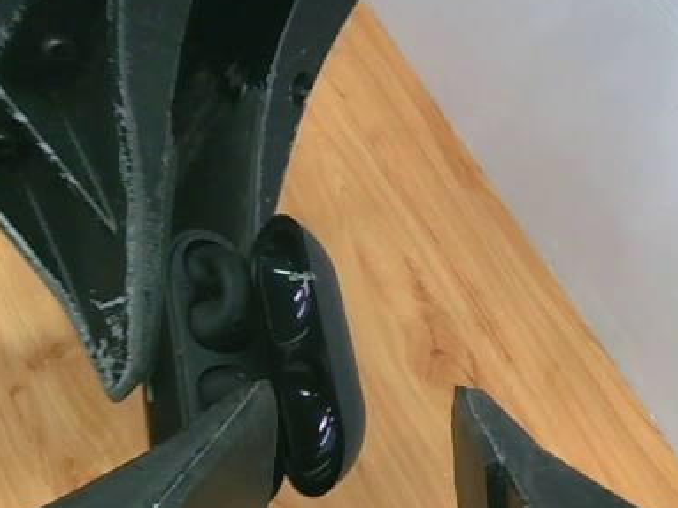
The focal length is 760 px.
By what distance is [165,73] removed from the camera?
166 millimetres

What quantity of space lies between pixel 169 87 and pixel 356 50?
63.6 cm

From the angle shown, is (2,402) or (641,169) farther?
(641,169)

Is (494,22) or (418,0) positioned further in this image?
(418,0)

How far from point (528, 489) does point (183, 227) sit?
13.1 cm

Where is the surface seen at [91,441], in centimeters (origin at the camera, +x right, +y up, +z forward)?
(-15.7, -12.0, 48.7)

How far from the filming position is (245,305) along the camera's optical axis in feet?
0.560

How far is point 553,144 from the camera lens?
0.650m

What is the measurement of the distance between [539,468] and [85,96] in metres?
0.138

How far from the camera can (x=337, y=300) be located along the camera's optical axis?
18.0 centimetres

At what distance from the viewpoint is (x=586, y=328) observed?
661 millimetres

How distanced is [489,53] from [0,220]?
57.4 cm

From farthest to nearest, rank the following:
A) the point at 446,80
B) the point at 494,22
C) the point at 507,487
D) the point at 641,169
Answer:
the point at 446,80 > the point at 494,22 > the point at 641,169 > the point at 507,487

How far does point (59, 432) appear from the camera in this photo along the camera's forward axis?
0.485m

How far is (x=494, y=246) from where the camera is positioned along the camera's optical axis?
2.243ft

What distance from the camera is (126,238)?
173 mm

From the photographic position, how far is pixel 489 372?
60.4 centimetres

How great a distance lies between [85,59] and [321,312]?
3.16 inches

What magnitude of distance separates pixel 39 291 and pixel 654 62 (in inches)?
18.32

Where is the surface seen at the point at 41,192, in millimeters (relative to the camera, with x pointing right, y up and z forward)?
(-71, 15, 190)

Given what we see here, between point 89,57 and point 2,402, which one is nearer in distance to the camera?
point 89,57

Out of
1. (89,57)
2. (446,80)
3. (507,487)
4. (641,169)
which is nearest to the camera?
(507,487)

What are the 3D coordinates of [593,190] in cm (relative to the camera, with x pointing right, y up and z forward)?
(21.2, 5.3, 62.3)
